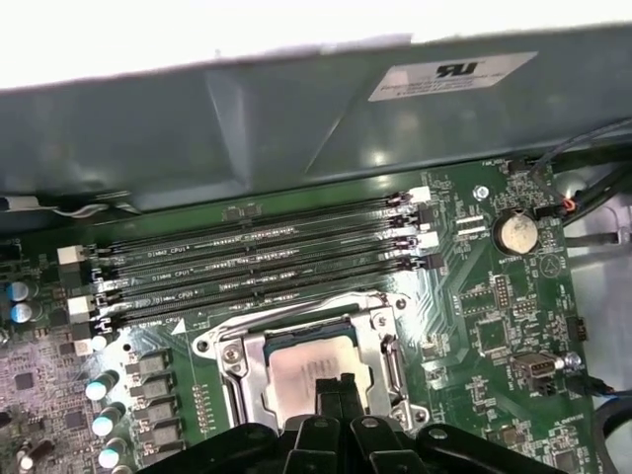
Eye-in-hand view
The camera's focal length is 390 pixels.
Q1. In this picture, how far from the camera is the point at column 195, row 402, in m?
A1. 0.175 m

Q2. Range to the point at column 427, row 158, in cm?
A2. 17.1 cm

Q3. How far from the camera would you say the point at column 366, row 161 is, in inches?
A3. 6.1 in

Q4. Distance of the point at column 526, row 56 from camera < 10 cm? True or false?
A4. true

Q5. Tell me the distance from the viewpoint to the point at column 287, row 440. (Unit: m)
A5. 0.104 m

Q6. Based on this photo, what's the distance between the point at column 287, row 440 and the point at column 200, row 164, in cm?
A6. 8.6 cm

